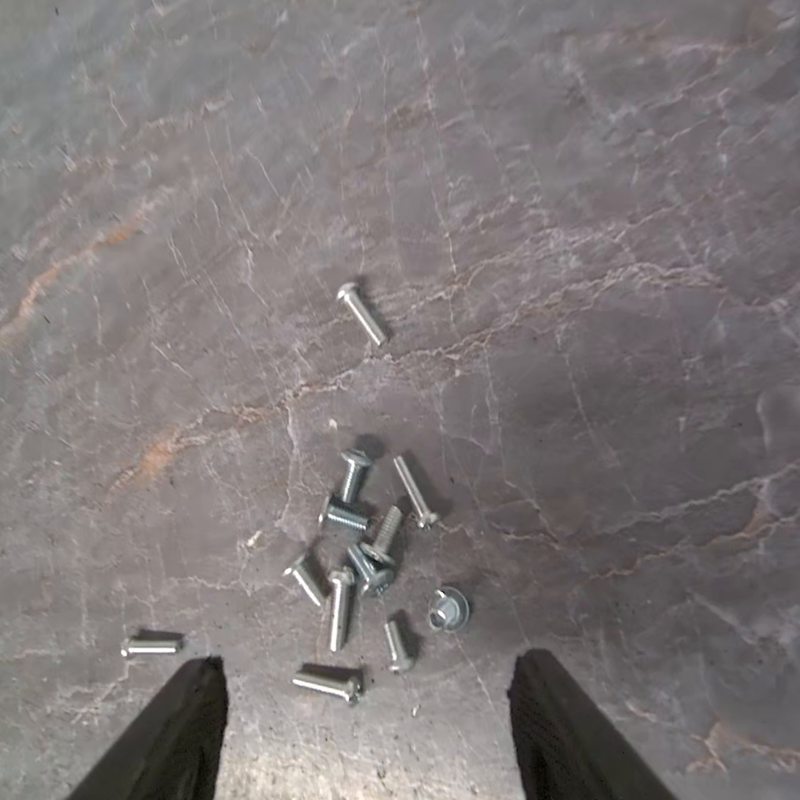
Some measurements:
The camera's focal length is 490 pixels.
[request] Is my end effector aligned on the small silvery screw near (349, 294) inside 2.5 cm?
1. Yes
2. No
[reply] 2. No
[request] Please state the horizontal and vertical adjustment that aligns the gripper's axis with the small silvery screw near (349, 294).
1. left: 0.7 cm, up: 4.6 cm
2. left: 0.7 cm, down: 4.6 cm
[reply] 1. left: 0.7 cm, up: 4.6 cm
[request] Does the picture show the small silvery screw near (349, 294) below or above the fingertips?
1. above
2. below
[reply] 1. above
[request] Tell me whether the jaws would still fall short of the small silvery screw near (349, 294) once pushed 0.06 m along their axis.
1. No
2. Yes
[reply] 2. Yes
